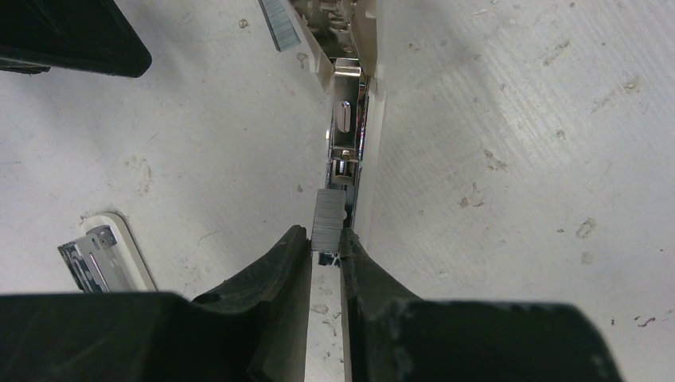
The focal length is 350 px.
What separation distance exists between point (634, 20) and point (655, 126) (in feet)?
0.166

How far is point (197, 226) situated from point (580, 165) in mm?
217

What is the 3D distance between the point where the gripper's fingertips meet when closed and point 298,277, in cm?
4.9

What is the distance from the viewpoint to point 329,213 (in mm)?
153

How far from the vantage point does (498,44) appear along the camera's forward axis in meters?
0.167

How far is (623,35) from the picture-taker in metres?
0.158

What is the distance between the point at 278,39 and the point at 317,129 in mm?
52

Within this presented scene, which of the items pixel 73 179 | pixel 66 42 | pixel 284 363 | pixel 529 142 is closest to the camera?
pixel 284 363

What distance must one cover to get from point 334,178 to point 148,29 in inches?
5.57

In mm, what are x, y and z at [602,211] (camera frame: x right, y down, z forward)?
(137, 8, 175)

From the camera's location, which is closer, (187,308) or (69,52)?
(187,308)

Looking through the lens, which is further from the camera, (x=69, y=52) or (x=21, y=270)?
(x=21, y=270)

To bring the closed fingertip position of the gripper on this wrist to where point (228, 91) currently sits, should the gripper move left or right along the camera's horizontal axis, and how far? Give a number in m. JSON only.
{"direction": "left", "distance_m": 0.056}

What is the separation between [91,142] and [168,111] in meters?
0.059

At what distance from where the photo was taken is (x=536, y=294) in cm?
19.0

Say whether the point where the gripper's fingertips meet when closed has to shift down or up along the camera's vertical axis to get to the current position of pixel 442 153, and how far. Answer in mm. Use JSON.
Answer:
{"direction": "up", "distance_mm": 39}

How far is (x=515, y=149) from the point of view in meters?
0.176

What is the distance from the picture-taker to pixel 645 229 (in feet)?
0.570

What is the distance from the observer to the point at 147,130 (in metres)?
0.207

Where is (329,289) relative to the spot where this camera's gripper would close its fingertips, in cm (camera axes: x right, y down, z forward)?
(0.1, 4.0, 6.1)

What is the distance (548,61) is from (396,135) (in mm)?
80

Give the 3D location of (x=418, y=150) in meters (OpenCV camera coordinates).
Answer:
(0.044, -0.024, 0.184)

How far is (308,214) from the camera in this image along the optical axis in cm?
20.2

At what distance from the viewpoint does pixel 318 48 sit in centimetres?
12.2

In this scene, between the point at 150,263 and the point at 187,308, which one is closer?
the point at 187,308

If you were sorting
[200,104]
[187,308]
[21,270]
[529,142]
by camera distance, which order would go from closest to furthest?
[187,308], [529,142], [200,104], [21,270]

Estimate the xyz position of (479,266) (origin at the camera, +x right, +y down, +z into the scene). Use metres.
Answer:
(0.080, 0.040, 0.192)
